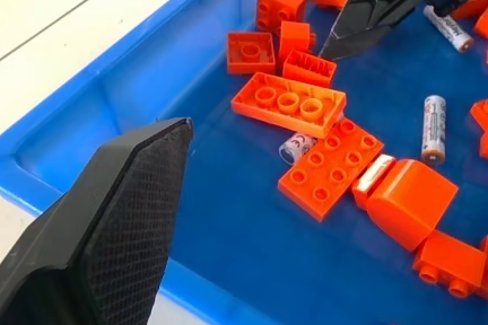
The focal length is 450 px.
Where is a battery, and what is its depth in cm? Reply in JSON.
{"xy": [461, 41], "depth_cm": 31.7}
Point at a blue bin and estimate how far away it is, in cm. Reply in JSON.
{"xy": [308, 292], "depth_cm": 20.6}
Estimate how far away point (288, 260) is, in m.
0.21
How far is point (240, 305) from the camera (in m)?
0.15
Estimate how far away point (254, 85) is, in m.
0.27
